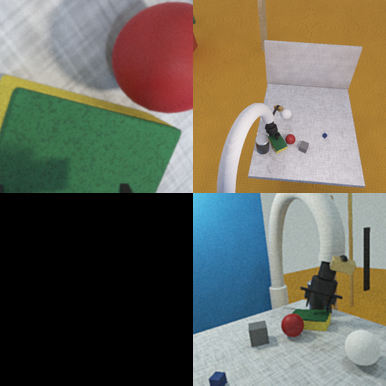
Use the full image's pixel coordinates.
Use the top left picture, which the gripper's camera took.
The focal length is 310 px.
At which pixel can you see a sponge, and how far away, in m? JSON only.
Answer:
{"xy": [67, 154], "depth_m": 0.164}

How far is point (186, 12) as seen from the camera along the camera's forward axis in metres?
0.16

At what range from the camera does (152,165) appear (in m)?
0.20

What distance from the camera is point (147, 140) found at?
0.19 meters

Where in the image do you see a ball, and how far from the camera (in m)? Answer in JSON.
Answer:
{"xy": [172, 57], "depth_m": 0.151}

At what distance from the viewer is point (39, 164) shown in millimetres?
157

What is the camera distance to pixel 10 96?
0.14m

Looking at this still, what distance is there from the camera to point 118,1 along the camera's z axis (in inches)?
7.48

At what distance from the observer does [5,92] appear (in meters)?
0.15
